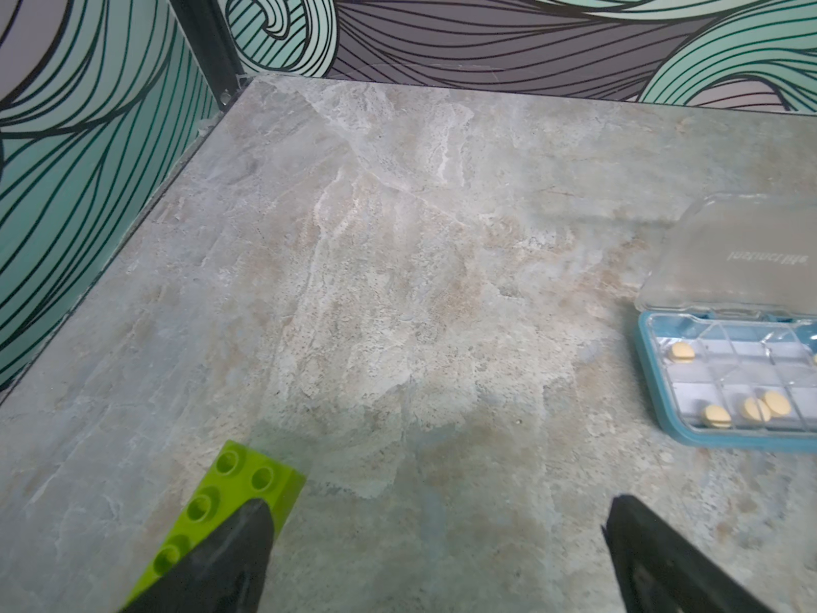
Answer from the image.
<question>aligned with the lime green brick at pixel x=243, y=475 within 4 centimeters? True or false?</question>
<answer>false</answer>
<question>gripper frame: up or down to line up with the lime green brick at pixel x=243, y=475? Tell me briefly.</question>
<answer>You'd move down.</answer>
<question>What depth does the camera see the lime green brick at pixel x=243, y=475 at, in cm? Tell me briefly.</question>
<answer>The depth is 14.2 centimeters.</answer>
